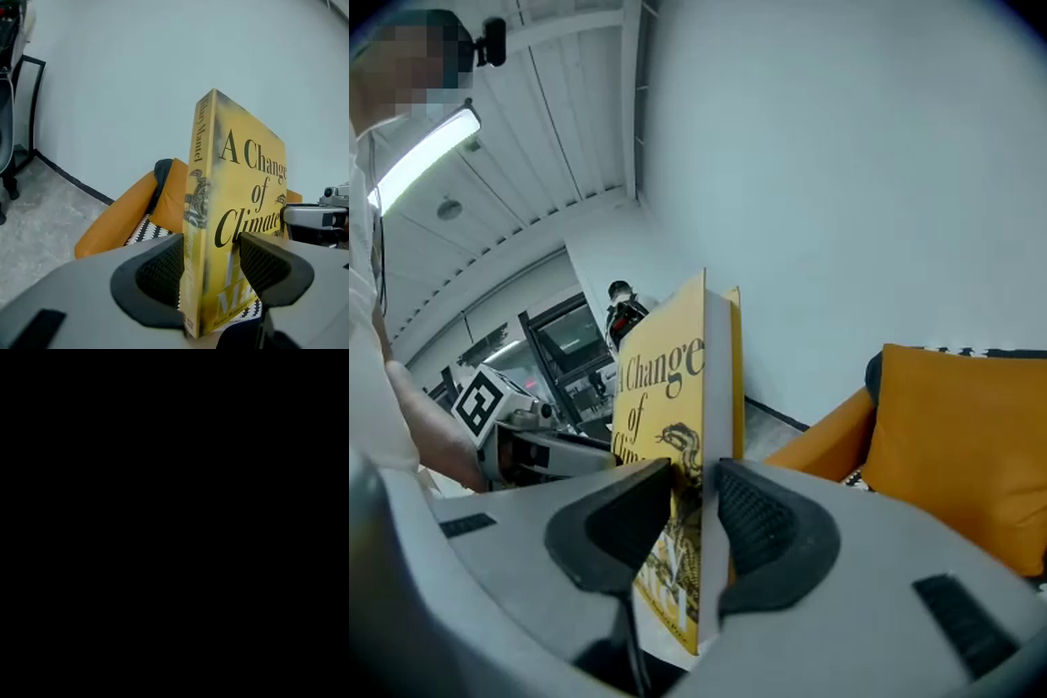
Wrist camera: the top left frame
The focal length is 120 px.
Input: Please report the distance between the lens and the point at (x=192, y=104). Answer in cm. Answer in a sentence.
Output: The range from the camera to the point at (x=192, y=104) is 67.0 centimeters.
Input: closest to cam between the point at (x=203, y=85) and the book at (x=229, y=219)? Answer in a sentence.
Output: Comparing the point at (x=203, y=85) with the book at (x=229, y=219), the nearer to the camera is the book at (x=229, y=219).
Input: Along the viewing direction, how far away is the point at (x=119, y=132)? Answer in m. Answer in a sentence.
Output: Relative to the camera, the point at (x=119, y=132) sits at a depth of 0.825 meters.
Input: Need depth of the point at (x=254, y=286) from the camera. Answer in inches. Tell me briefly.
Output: The point at (x=254, y=286) is at a depth of 2.7 inches.
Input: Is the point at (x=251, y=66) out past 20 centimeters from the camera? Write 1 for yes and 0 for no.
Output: 1
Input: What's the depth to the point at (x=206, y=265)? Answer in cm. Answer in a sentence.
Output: The distance between the lens and the point at (x=206, y=265) is 9.4 centimeters.
